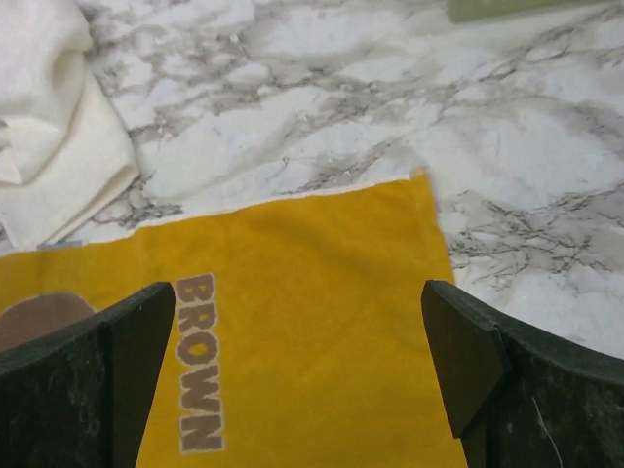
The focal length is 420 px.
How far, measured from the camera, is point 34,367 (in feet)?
0.251

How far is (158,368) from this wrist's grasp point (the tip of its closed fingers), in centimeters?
5.2

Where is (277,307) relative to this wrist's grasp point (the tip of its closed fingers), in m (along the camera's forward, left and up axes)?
(0.193, 0.023, -0.040)

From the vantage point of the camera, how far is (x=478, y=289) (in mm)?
309

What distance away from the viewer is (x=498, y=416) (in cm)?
9.0

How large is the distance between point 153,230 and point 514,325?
0.351 meters

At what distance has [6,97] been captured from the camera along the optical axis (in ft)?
1.382

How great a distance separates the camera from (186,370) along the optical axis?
348mm

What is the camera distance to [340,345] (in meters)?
0.322

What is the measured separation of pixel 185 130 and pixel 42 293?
20.8cm

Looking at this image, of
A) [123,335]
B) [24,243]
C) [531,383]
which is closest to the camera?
[531,383]

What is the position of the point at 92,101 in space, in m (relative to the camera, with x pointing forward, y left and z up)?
(0.443, 0.230, 0.138)

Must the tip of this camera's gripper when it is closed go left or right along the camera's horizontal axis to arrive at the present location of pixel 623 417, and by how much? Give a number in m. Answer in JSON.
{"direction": "right", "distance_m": 0.046}

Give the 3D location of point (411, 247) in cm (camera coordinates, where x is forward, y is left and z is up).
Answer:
(32.9, -7.8, -1.0)

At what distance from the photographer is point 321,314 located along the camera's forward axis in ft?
1.088

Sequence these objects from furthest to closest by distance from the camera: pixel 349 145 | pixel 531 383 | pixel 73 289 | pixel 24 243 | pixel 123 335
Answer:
pixel 24 243 → pixel 73 289 → pixel 349 145 → pixel 123 335 → pixel 531 383

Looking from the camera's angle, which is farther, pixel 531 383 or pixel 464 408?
pixel 464 408

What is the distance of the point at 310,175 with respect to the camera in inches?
14.49

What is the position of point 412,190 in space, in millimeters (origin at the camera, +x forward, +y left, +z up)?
(340, -81, 35)

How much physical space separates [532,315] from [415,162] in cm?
14.6

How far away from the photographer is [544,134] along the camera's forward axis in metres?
0.326

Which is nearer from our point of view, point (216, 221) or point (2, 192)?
point (216, 221)

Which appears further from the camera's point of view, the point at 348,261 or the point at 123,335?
the point at 348,261

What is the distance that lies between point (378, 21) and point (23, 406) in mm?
407

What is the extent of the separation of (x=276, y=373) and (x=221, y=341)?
0.177ft

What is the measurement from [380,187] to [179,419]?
24.8cm

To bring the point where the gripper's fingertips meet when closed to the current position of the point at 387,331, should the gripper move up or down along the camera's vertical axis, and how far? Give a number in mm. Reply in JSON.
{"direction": "down", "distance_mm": 53}
